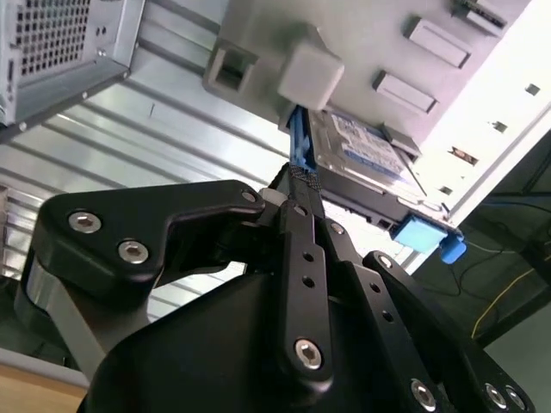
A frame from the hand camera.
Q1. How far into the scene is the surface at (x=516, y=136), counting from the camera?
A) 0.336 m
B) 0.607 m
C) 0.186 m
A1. A

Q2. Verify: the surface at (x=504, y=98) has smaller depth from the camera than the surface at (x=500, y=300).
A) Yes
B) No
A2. A

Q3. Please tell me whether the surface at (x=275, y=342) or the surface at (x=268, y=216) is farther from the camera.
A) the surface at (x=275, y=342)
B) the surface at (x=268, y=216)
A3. B

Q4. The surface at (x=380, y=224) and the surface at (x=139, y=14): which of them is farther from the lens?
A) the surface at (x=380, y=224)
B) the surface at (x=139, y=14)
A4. B

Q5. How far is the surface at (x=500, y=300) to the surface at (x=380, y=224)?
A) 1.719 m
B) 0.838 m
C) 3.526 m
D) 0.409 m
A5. A

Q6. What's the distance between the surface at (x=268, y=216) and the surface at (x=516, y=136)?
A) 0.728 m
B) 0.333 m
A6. B

